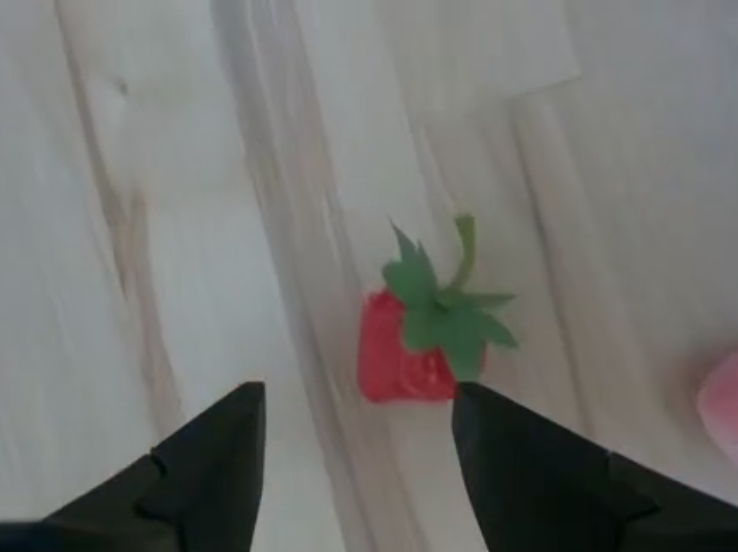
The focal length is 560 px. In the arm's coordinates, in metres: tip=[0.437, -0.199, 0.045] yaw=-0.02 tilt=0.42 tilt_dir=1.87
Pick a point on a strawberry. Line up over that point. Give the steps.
Strawberry: at (418, 349)
Spot straight below the gripper: (373, 393)
Offset right in the picture ≈ 0.011 m
Offset up in the picture ≈ 0.011 m
Picture right, in the arm's axes = (cos(yaw), sin(yaw)) = (cos(-0.02), sin(-0.02)) = (1.000, -0.020)
Picture up, in the arm's axes = (-sin(yaw), cos(yaw)) = (0.020, 1.000)
Move = offset right × picture right + offset up × picture up = 0.011 × (1.000, -0.020) + 0.011 × (0.020, 1.000) = (0.011, 0.011) m
New position = tip + move = (0.437, -0.199) + (0.011, 0.011) = (0.448, -0.188) m
Distance to move = √(0.011² + 0.011²) = 0.016 m
Lined up to begin with (within 0.02 m)? 0.016 < 0.02, so yes
